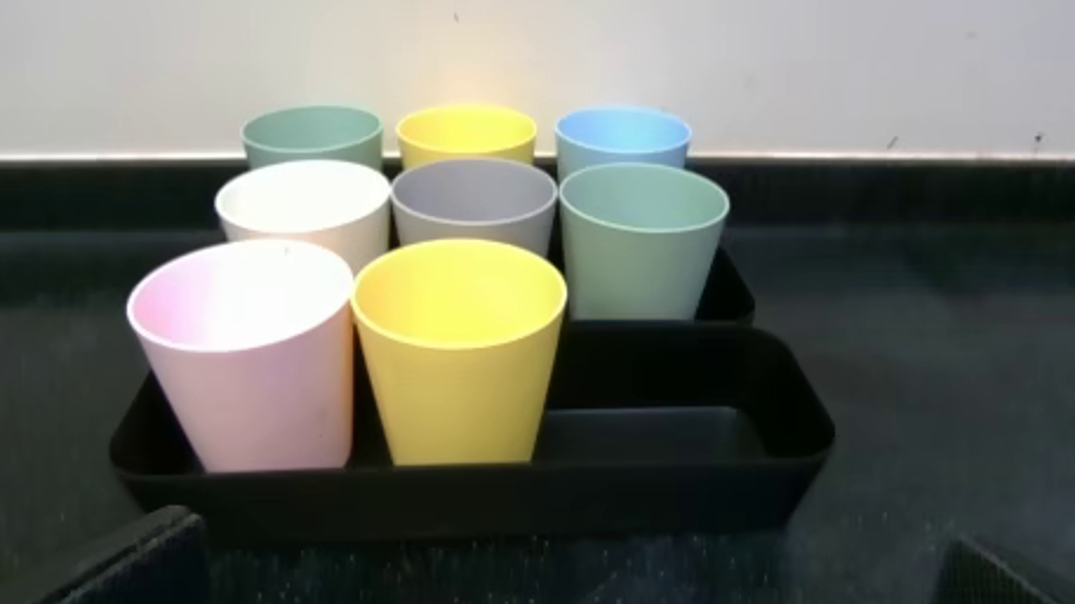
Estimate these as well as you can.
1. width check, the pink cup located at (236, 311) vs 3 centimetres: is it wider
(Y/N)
Y.
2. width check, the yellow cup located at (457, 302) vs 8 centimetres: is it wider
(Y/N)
N.
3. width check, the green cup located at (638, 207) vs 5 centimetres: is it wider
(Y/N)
Y.
